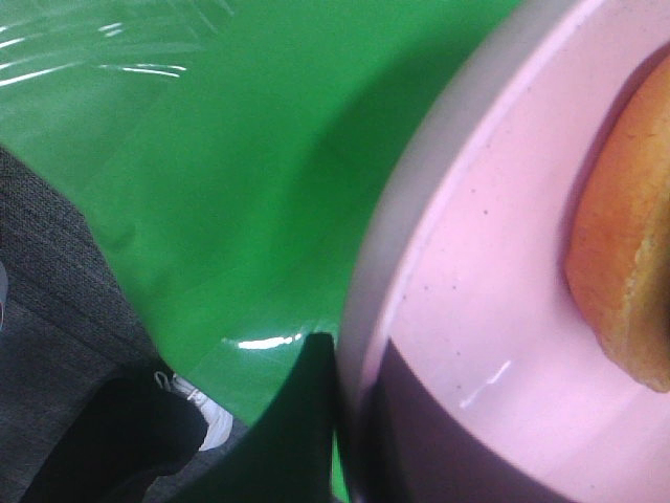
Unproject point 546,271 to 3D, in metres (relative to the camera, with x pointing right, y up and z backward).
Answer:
(0.056, -0.011, -0.139)

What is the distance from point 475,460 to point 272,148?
0.151 m

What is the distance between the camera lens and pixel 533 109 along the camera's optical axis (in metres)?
0.114

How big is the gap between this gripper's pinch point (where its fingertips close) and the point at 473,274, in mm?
39

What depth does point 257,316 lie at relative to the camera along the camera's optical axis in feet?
0.706

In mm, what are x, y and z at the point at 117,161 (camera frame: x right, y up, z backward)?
(-74, 24, -179)

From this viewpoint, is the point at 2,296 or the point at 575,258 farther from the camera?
the point at 2,296

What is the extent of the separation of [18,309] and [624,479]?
800mm

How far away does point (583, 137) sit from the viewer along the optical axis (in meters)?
0.127

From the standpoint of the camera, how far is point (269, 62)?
0.192 meters

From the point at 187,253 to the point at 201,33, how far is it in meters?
0.078

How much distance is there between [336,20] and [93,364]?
2.543ft

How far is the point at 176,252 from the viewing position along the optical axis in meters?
0.195

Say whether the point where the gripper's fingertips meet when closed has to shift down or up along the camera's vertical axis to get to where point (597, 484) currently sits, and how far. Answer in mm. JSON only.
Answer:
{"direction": "down", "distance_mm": 46}

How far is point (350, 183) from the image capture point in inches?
8.66

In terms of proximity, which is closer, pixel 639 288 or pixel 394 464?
pixel 394 464

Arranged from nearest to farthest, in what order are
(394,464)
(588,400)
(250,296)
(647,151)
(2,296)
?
1. (394,464)
2. (647,151)
3. (588,400)
4. (250,296)
5. (2,296)

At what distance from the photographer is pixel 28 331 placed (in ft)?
2.517

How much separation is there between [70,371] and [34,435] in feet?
0.385

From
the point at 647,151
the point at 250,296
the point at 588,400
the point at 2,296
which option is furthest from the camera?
the point at 2,296

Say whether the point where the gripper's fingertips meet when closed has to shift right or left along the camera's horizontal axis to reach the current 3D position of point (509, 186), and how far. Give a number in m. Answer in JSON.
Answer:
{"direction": "right", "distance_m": 0.040}

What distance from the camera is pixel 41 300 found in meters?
0.760

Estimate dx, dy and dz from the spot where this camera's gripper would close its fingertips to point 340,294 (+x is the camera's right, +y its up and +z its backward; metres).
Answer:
(0.002, 0.004, -0.109)

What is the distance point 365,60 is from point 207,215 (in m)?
0.087

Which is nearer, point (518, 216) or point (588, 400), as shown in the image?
point (518, 216)

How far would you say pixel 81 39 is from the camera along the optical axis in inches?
6.52

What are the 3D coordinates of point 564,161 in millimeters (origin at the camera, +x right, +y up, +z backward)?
(55, 17, -127)
